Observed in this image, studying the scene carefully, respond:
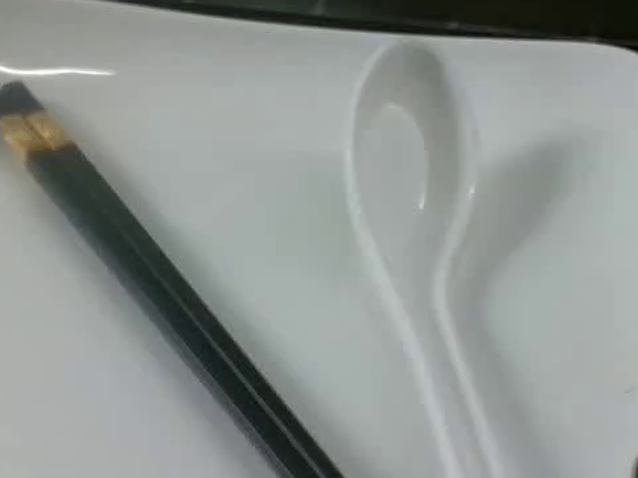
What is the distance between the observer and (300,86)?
1.273ft

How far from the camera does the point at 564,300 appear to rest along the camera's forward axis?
1.056ft

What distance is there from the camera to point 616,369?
30.3 cm

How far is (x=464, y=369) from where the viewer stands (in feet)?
0.998

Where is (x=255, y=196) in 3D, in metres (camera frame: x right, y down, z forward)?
(-0.019, -0.013, 0.358)

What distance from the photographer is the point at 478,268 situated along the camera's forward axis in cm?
33.3

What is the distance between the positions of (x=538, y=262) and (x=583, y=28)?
11.0 centimetres

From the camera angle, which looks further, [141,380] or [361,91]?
[361,91]

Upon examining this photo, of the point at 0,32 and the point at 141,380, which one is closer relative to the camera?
the point at 141,380

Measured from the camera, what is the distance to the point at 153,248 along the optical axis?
33.2 centimetres

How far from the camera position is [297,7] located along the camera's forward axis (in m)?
0.435

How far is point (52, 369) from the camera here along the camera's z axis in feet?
1.008

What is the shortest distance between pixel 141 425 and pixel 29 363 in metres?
0.037

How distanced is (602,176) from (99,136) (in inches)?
6.16

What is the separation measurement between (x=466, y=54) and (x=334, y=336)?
4.03 inches

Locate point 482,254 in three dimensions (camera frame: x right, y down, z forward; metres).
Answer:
(0.046, 0.004, 0.337)

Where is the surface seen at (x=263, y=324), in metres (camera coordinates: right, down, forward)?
(-0.015, 0.023, 0.319)

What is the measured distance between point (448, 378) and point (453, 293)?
3.4 centimetres

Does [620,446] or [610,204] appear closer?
[620,446]

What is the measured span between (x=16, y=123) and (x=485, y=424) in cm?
17.1

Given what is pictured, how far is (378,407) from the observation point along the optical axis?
29.6 cm
